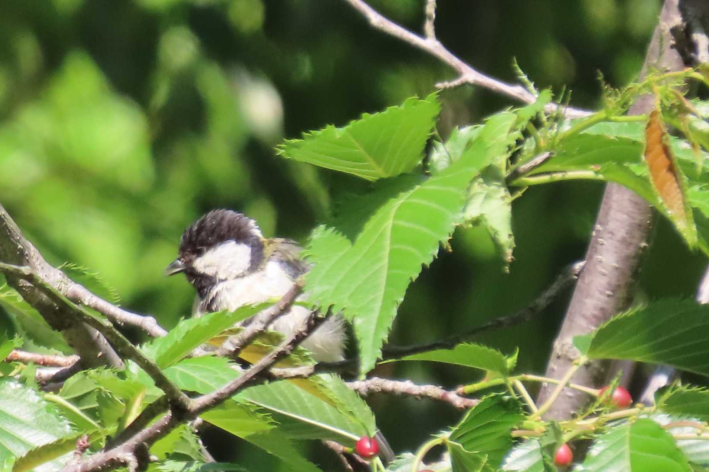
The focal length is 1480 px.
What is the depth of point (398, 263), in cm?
36.7
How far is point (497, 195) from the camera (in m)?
0.381
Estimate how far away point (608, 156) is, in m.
0.388
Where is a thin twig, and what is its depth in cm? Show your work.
Pixel: (500, 321)
Edges: (386, 357), (582, 268)
Size in the image = sqrt((582 - 386)^2 + (357 - 268)^2) = 215 px
Actual size: about 7.6 cm
Distance from the camera = focal length * actual size / size in the image = 1480 * 7.6 / 215 = 52.3 cm
